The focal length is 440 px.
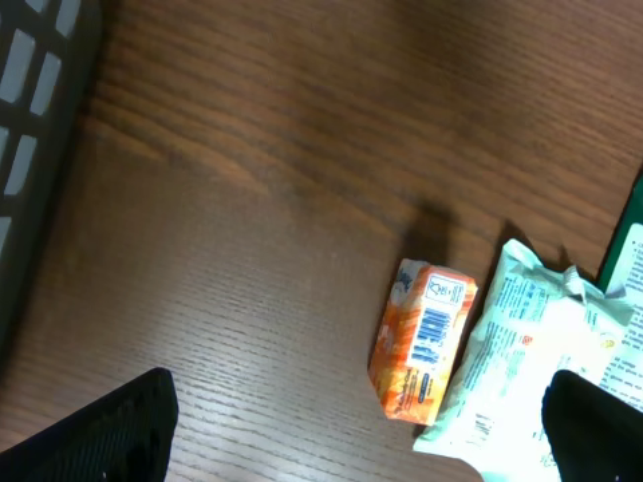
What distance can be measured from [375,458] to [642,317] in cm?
17.9

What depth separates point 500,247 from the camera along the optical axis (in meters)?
0.252

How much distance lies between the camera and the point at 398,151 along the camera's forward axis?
25.0cm

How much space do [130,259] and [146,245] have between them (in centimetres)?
1.1

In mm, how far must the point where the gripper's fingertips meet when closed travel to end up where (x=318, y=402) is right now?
169

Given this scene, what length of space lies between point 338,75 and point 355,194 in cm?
6.9

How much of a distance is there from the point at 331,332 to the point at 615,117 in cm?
21.8

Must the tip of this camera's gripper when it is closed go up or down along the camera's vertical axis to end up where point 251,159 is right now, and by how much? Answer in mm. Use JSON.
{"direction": "up", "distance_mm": 79}

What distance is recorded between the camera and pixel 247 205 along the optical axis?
250 mm

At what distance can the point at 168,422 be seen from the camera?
0.316 feet

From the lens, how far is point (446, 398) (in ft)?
0.789

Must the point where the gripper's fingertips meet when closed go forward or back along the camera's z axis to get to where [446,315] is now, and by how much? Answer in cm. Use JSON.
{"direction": "forward", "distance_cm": 10.5}

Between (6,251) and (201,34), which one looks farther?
(201,34)

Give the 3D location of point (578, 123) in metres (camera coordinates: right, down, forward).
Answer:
(0.157, -0.072, 0.252)

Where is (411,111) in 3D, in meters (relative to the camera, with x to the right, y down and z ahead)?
(0.053, -0.075, 0.250)

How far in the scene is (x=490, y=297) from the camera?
9.31 inches

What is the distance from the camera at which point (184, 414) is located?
0.828 ft

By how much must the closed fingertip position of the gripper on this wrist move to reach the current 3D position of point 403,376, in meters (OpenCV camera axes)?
(0.032, 0.030, 0.106)

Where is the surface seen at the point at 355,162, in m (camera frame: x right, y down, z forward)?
(0.020, -0.045, 0.250)

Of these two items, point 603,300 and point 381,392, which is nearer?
point 381,392

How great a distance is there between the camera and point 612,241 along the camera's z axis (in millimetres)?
253

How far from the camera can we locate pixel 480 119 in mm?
251

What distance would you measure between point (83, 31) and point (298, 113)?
0.109 meters

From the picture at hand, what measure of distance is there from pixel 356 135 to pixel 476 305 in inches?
4.82

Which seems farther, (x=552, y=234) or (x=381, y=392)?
(x=552, y=234)
